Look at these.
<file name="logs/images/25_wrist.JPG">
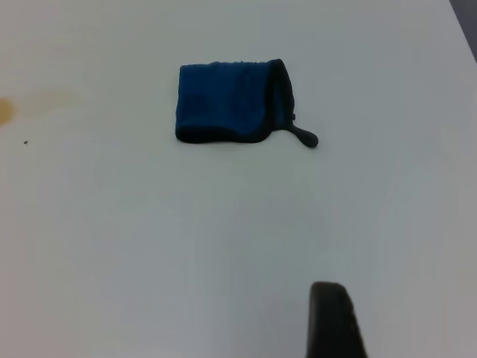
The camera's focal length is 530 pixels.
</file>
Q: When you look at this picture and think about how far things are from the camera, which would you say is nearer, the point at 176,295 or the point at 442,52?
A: point at 176,295
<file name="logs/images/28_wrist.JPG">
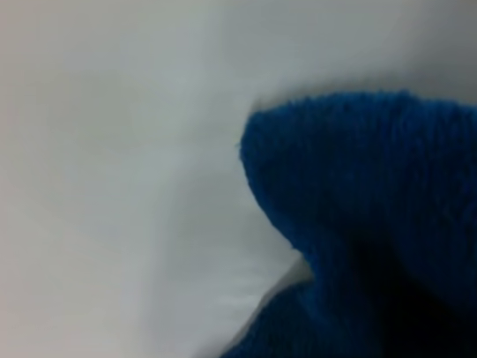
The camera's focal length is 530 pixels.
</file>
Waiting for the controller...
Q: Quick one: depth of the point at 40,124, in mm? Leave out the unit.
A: 128
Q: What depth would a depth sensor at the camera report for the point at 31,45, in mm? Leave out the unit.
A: 125
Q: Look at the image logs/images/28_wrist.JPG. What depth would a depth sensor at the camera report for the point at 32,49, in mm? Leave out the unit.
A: 125
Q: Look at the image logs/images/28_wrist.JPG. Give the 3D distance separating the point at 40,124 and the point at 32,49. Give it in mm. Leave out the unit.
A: 17
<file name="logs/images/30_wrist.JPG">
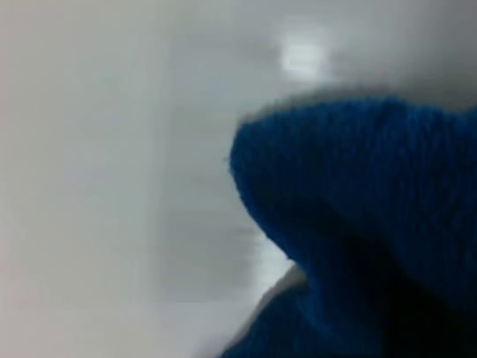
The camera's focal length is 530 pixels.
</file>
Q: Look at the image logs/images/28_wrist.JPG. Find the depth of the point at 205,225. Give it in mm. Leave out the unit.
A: 130
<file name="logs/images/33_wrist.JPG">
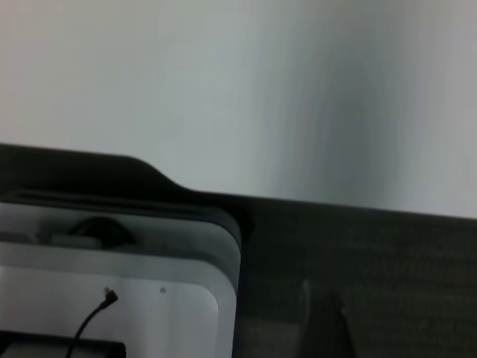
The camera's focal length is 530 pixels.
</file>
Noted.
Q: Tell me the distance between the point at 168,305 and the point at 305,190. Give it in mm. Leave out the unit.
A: 336
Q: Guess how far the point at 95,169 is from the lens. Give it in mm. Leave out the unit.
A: 1200
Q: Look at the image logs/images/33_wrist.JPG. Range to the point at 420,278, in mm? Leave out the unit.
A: 1232
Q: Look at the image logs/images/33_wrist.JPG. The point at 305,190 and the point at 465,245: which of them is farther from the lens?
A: point at 465,245
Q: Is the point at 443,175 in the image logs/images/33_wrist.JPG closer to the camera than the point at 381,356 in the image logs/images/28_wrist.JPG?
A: nope
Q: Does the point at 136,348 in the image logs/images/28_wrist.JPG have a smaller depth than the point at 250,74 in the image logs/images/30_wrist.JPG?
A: nope
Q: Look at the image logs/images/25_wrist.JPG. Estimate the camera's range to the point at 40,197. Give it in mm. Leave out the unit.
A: 528
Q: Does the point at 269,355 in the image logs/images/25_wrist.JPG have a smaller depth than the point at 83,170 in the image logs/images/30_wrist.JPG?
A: nope
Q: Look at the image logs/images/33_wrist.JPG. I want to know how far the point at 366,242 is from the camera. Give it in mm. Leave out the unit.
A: 1216
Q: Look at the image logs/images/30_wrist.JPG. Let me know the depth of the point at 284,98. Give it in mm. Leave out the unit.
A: 114
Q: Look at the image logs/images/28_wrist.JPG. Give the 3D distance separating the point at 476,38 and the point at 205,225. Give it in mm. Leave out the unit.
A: 74
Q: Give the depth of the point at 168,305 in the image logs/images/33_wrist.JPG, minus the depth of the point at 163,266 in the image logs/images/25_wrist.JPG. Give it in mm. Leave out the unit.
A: 213
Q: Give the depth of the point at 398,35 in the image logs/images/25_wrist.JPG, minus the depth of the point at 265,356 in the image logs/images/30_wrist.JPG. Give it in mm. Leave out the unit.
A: 522
